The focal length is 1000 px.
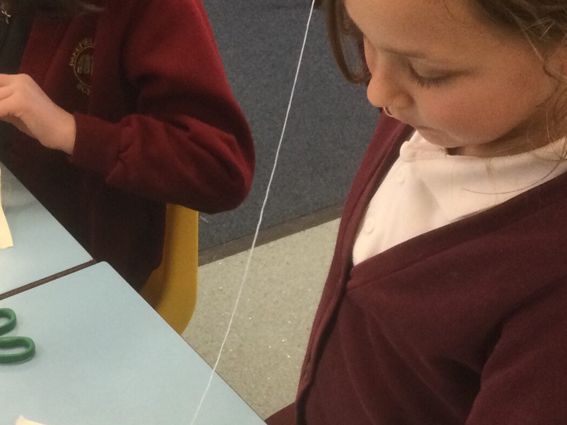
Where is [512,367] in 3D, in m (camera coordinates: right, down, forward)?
(0.14, 0.10, 0.64)

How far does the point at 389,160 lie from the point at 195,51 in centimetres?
33

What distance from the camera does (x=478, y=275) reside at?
68cm

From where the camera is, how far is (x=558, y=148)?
0.68m

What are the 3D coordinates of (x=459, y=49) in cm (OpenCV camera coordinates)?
(10, -10, 63)

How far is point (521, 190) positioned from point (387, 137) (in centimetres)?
21

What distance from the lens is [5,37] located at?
1.17 meters

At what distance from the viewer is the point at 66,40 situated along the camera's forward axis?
112cm

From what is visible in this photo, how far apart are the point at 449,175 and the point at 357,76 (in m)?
0.12

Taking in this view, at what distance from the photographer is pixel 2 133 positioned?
1241 millimetres

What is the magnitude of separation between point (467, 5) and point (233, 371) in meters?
1.16

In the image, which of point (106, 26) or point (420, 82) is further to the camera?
point (106, 26)

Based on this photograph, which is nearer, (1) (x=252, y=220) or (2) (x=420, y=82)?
(2) (x=420, y=82)

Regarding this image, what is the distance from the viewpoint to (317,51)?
8.43 feet

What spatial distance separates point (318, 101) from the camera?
2.37 meters

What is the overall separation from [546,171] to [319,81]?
5.89 feet

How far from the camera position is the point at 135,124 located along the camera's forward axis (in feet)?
3.53

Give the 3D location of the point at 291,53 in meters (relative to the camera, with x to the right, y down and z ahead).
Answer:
(0.02, -0.39, 2.54)

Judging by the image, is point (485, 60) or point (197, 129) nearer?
point (485, 60)

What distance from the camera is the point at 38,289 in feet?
2.90

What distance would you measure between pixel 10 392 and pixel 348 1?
0.40 m

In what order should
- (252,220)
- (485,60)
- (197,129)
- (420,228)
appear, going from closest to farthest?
(485,60) → (420,228) → (197,129) → (252,220)

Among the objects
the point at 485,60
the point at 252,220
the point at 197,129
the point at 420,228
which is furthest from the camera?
the point at 252,220
